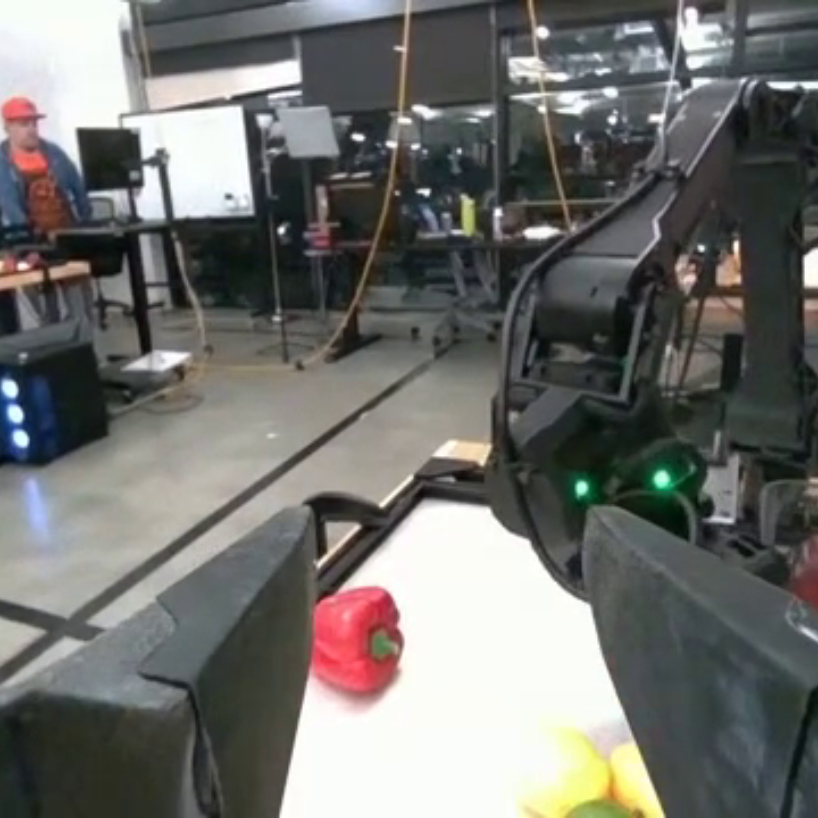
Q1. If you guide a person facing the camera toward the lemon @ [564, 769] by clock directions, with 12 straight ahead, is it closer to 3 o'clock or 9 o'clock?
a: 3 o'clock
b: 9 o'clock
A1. b: 9 o'clock

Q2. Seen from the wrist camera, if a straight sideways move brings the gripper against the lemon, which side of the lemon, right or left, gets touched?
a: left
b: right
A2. a: left

